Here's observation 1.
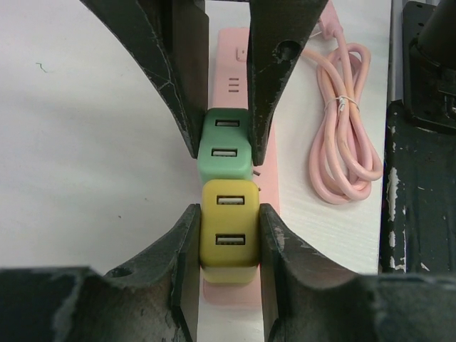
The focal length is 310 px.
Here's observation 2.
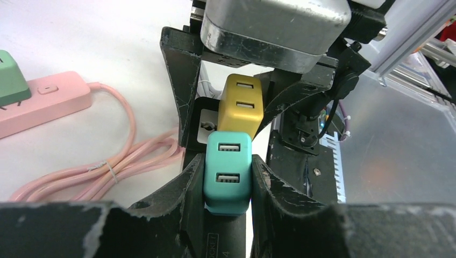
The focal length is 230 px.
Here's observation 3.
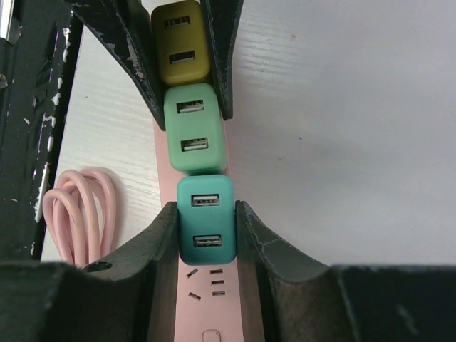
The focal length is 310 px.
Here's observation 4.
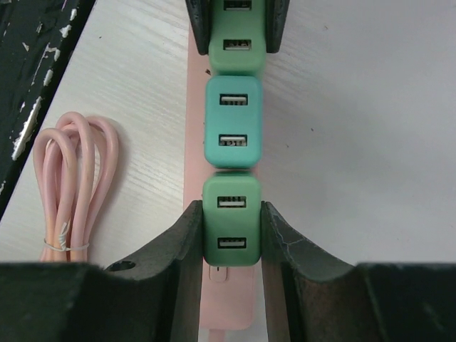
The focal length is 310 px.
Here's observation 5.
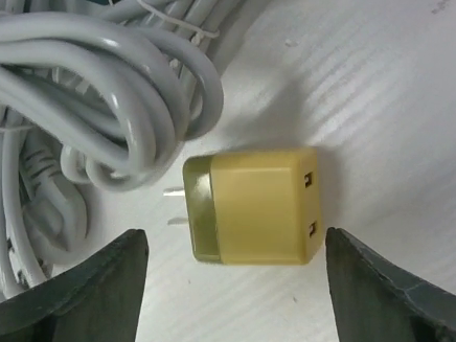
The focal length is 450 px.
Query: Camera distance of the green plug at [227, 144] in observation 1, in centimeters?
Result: 14.9 cm
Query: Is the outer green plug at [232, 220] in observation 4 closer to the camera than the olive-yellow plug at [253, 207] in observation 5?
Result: yes
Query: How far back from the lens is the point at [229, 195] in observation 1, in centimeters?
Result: 13.6 cm
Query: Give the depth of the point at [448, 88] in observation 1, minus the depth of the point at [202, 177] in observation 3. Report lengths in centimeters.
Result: 13.5 cm
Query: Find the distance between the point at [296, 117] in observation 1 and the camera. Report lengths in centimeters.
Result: 26.2 cm
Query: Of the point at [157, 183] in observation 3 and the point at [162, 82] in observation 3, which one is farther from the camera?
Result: the point at [157, 183] in observation 3
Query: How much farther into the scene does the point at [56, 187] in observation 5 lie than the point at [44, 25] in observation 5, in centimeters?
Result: 7.4 cm
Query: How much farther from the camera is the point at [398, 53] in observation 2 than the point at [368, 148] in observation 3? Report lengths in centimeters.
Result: 39.3 cm
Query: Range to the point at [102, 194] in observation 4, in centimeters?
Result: 20.8 cm
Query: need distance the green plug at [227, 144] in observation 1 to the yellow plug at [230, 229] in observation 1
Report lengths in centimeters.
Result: 4.2 cm
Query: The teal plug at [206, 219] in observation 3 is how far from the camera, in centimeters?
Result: 13.5 cm
